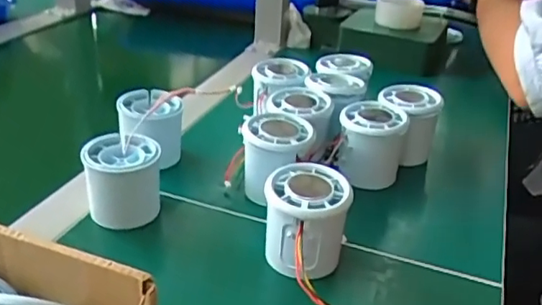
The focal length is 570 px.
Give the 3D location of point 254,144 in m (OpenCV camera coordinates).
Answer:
(-0.013, -0.006, 0.435)

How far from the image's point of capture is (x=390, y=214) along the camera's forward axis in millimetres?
478

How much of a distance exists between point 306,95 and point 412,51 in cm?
29.3

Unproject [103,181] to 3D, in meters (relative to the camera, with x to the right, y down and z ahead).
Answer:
(-0.116, 0.020, 0.399)

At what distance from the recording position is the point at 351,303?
14.66 inches

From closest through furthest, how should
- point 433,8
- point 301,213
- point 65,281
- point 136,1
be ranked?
1. point 65,281
2. point 301,213
3. point 433,8
4. point 136,1

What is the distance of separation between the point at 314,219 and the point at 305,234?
14mm

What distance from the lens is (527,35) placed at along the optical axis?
57.0cm

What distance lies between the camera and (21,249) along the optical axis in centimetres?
29.1

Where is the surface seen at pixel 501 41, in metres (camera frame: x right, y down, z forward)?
(0.266, -0.128, 0.663)

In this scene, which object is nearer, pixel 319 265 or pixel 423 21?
pixel 319 265

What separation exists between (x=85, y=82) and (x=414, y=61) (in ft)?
1.840

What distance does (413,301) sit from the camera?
381mm

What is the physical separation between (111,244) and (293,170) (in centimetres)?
14.3

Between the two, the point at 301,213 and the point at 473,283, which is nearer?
the point at 301,213

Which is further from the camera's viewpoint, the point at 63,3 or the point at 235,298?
the point at 63,3

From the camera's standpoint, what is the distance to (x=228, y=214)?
447 millimetres

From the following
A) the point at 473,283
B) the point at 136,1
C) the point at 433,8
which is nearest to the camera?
the point at 473,283

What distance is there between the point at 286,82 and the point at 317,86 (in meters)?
0.035

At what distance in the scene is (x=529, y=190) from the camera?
0.756 meters

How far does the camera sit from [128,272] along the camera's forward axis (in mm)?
272

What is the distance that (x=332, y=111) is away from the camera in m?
0.487

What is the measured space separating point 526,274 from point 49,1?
0.783 metres
